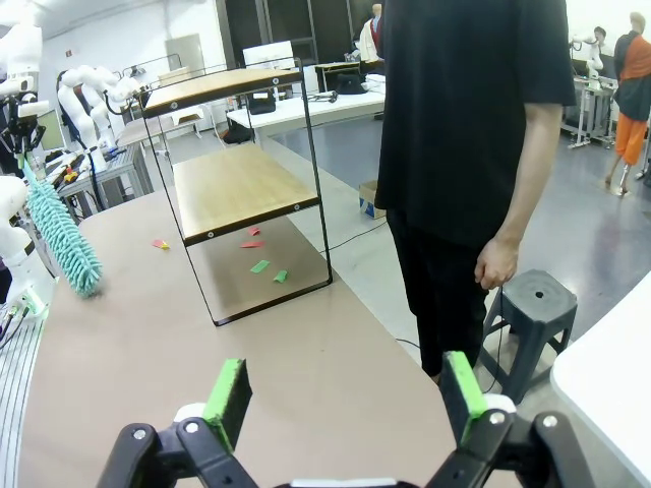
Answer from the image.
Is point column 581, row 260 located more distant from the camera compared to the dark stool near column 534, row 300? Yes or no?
Yes

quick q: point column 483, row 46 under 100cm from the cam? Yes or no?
Yes

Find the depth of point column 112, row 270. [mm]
Roughly 745mm

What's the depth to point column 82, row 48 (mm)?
Roughly 4516mm

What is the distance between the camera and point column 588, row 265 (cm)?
Roughly 179.9cm

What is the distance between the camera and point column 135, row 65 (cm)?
Roughly 516.6cm

